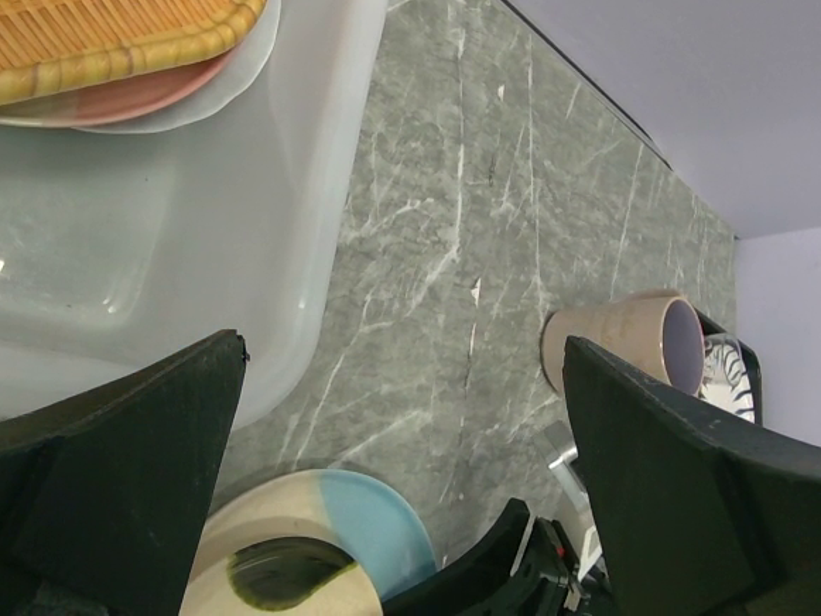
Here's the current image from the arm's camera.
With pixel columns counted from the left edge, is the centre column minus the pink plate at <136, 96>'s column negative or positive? positive
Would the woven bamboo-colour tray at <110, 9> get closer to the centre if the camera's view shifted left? yes
